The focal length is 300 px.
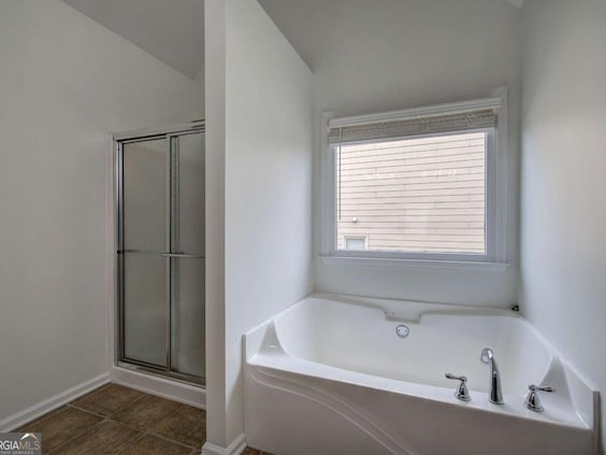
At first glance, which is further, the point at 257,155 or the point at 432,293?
the point at 432,293

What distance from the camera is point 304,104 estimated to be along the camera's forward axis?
225cm

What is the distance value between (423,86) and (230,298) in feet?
6.30

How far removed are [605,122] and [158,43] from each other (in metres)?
2.96

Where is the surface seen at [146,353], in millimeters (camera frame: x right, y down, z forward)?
(-1123, 908, 2202)

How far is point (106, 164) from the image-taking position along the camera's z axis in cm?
226

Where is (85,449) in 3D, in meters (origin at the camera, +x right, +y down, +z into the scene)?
(-1.10, 1.12, 1.56)

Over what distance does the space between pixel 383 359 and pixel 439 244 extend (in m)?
0.91

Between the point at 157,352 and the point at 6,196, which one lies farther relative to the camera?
the point at 157,352

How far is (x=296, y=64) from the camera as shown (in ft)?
6.91

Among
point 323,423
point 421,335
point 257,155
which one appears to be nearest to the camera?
point 323,423

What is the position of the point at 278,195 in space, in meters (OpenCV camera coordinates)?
(-0.15, -0.21, 1.89)

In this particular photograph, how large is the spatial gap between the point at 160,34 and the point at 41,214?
5.42 feet

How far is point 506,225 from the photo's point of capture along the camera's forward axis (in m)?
1.89

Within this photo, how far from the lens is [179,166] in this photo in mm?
2057

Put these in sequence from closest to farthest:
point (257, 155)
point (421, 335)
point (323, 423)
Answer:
point (323, 423)
point (257, 155)
point (421, 335)

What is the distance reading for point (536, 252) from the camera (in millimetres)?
1558

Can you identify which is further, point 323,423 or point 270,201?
point 270,201

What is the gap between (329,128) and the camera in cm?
237

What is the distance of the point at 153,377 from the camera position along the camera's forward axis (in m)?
2.09

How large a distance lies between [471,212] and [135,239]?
7.96ft

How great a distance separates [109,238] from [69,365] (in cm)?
87

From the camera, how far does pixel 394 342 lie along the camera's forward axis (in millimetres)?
2037
